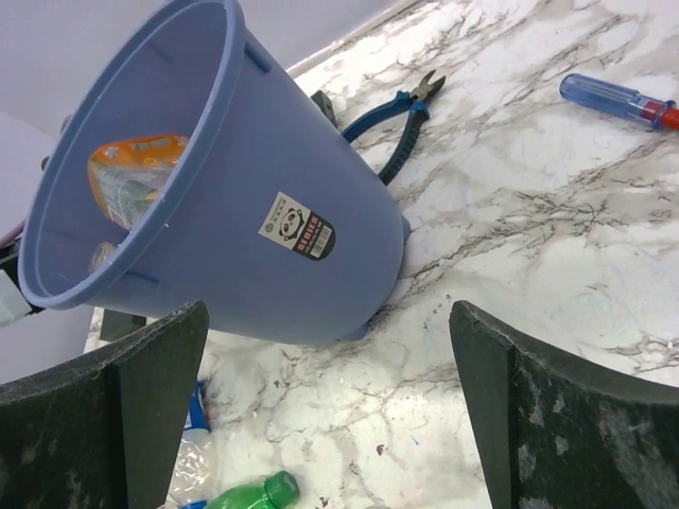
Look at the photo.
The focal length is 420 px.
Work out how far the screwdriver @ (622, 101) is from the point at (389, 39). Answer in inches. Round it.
13 in
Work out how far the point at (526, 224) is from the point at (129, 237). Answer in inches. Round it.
13 in
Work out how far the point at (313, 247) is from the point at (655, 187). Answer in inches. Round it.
11 in
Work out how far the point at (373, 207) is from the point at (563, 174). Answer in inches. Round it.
7 in
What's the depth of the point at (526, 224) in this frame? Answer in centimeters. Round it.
38 cm
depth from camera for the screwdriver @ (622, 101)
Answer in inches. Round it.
14 in
